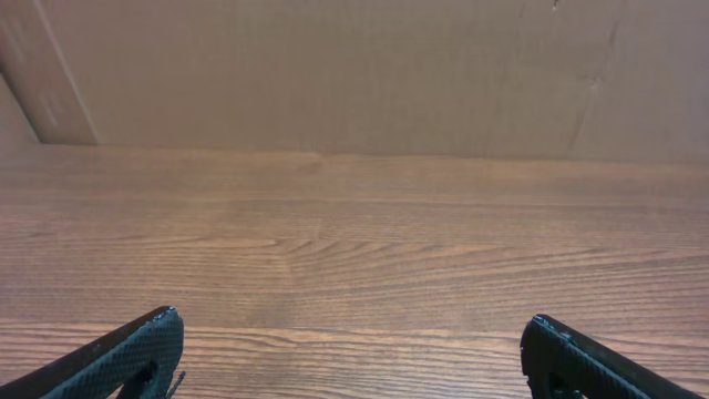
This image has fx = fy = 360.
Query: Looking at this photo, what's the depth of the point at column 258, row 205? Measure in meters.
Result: roughly 0.460 meters
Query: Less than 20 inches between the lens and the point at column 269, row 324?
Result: yes
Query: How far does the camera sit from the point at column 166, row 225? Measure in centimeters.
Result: roughly 41.6 centimeters
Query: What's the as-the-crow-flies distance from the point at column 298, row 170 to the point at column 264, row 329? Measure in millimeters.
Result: roughly 296 millimeters
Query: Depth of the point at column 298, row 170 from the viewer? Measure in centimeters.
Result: roughly 54.8 centimeters
